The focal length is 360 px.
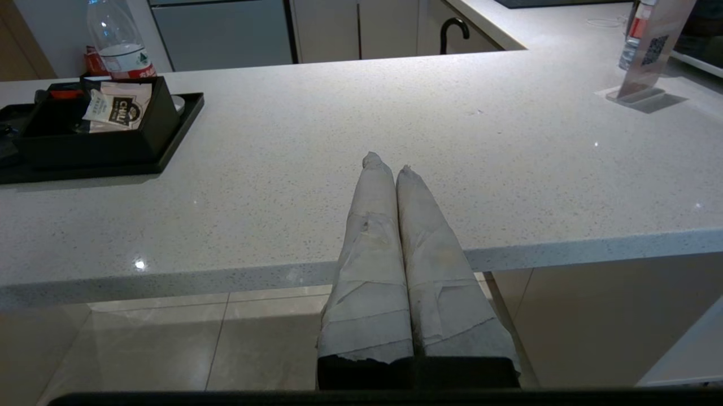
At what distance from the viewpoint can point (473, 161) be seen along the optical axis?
0.486 m

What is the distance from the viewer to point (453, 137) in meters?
0.536

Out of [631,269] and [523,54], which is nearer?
[631,269]

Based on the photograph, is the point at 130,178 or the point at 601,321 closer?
the point at 130,178

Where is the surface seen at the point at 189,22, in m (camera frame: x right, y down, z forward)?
(-0.901, -0.942, 1.855)

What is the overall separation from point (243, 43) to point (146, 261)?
187.0 cm

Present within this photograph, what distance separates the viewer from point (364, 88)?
2.262 ft

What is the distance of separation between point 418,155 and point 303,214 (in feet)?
0.606

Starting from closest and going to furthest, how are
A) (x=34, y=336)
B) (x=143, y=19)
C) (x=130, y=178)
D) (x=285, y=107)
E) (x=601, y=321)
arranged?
(x=130, y=178)
(x=285, y=107)
(x=601, y=321)
(x=34, y=336)
(x=143, y=19)

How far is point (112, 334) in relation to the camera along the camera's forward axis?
130.2 cm

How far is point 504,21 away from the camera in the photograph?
3.346 feet

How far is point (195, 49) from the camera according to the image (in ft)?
6.362

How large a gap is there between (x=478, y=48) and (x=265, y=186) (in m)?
0.925

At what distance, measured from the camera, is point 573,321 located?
899mm

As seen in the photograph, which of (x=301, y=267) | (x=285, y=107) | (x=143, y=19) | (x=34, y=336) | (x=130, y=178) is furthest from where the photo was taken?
(x=143, y=19)

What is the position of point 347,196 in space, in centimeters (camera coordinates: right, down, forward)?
(-2.0, -1.0, 43.9)

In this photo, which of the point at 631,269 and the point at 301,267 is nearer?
the point at 301,267

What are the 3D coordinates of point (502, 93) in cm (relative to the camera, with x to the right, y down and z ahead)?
(24.8, -20.0, 65.0)

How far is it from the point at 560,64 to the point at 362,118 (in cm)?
46.8

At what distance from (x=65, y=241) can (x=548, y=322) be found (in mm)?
1081

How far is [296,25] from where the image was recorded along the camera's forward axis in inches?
76.13

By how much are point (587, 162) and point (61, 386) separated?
159.4 centimetres

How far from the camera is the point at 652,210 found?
404 millimetres
